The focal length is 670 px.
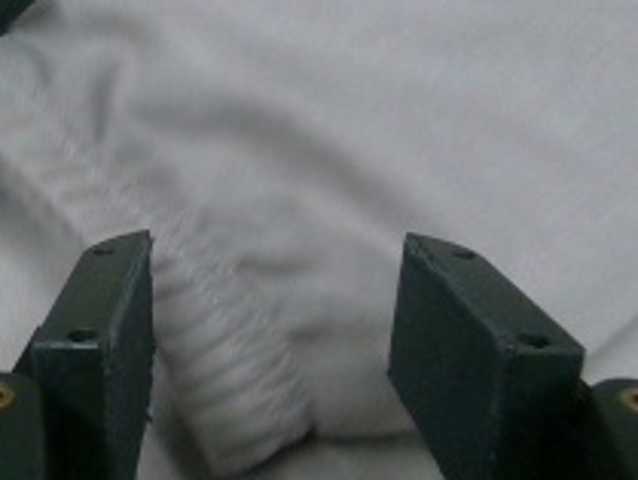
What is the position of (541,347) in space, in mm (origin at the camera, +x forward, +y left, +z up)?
(76, -24, -12)

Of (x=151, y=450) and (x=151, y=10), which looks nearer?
(x=151, y=450)

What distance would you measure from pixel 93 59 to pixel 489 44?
0.338 feet

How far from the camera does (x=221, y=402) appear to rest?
0.099m

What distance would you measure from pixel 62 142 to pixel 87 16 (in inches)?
1.97

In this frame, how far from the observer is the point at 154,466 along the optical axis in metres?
0.096

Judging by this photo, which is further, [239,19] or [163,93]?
[239,19]

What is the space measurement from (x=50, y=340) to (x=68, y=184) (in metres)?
0.054

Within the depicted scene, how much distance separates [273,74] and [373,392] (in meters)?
0.085

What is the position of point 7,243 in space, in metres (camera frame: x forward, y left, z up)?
(0.111, 0.055, 0.000)

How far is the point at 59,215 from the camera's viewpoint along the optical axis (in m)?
0.110

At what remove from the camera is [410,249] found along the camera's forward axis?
0.096m

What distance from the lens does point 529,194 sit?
15.7cm

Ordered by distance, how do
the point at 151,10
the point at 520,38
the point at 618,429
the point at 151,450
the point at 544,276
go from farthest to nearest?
the point at 520,38 > the point at 151,10 > the point at 544,276 > the point at 151,450 > the point at 618,429

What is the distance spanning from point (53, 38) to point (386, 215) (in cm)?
8.8

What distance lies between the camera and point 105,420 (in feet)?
0.226

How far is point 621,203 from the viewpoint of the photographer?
165 mm

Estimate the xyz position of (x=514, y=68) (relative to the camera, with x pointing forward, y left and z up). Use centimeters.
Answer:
(18.2, -4.9, 4.4)

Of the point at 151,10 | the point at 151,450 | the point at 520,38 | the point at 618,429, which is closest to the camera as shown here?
the point at 618,429

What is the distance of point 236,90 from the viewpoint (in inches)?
5.90

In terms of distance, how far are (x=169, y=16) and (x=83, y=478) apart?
0.401 ft

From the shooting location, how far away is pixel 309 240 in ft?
0.435

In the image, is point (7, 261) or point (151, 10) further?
point (151, 10)
